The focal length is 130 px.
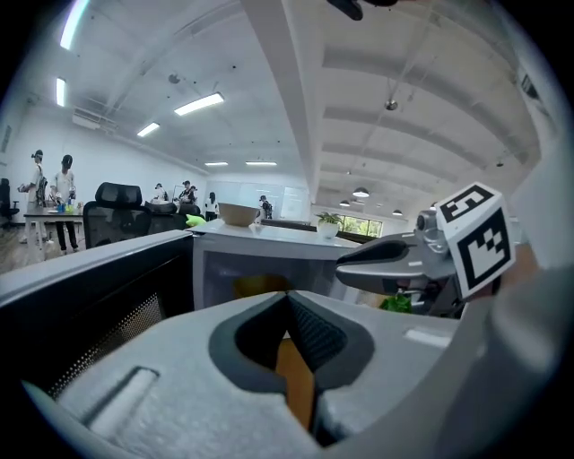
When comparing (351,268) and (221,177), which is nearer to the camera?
(351,268)

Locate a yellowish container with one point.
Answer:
[256, 286]

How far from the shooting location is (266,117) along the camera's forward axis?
2931mm

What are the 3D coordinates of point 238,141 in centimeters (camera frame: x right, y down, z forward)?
(-165.6, -292.7, 409.6)

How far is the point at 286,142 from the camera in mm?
4031

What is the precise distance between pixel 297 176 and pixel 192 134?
4.163 m

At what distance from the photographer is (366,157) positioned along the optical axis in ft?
12.409

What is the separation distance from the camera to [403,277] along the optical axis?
9.9 centimetres

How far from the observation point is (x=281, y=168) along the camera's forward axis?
5.324 meters

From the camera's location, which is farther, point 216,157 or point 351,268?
point 216,157

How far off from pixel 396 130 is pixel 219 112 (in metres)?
4.374

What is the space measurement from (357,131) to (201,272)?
4.062 m

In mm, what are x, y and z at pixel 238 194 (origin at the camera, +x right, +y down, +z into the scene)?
(-2004, -1325, 5407)

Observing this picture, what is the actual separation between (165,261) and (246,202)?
5597 mm

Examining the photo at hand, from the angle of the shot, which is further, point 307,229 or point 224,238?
point 307,229

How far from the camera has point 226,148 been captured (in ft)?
14.929

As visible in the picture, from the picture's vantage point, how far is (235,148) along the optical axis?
455.4 centimetres

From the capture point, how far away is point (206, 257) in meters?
0.209
